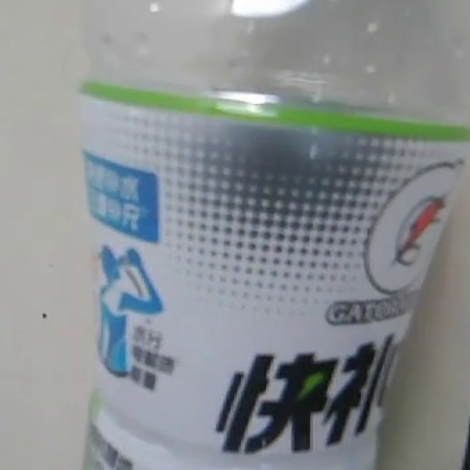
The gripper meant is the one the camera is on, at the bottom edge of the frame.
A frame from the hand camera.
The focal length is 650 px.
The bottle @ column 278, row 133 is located 6.0cm from the end effector's fingertips.
